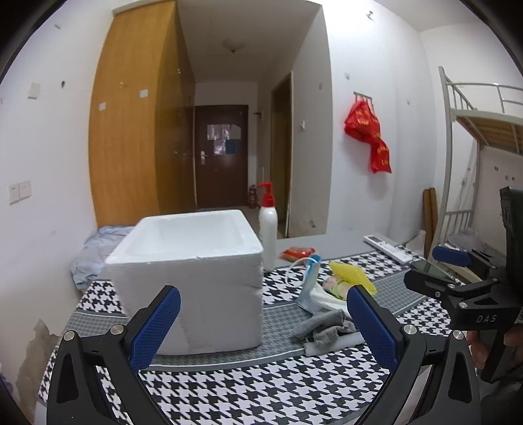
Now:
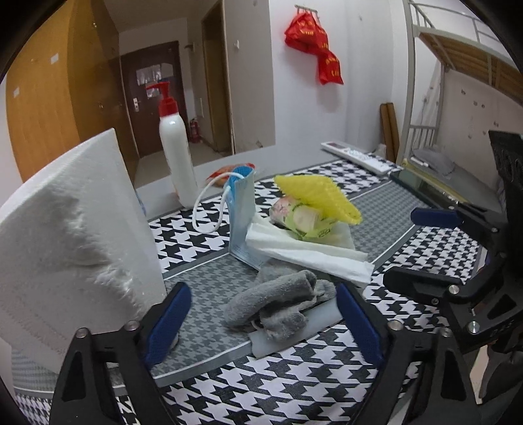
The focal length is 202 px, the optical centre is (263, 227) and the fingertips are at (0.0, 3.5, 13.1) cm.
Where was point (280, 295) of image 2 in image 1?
[326, 319]
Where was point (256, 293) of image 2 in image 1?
[312, 320]
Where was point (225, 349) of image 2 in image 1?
[288, 350]
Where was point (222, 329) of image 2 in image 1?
[288, 340]
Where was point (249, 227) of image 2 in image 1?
[312, 290]
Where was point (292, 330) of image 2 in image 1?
[330, 339]
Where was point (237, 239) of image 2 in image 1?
[302, 296]
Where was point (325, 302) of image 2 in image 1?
[348, 333]
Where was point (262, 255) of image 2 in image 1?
[317, 306]
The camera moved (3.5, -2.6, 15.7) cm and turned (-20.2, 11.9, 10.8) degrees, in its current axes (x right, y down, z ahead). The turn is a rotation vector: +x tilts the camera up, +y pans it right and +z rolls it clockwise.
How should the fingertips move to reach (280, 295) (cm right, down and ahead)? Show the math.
Same point in image 1: (326, 319)
Lens distortion: too large to triangulate
Depth by eye ≈ 12.8 cm
Right of the camera ≈ 1.1 cm
Down from the camera ≈ 4.5 cm
From the fingertips = (right, down, depth) - fingertips = (1.1, 4.5, 12.8) - (0.0, 3.5, 13.1) = (1.1, 1.0, -0.3) cm
Would closing now pinch that exact spot? yes
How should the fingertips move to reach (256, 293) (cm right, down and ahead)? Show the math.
Same point in image 1: (312, 320)
Lens distortion: too large to triangulate
Depth by eye ≈ 13.2 cm
Right of the camera ≈ -0.4 cm
Down from the camera ≈ 4.5 cm
From the fingertips = (right, down, depth) - fingertips = (-0.4, 4.5, 13.2) - (0.0, 3.5, 13.1) = (-0.4, 1.0, 0.1) cm
Would closing now pinch that exact spot? maybe
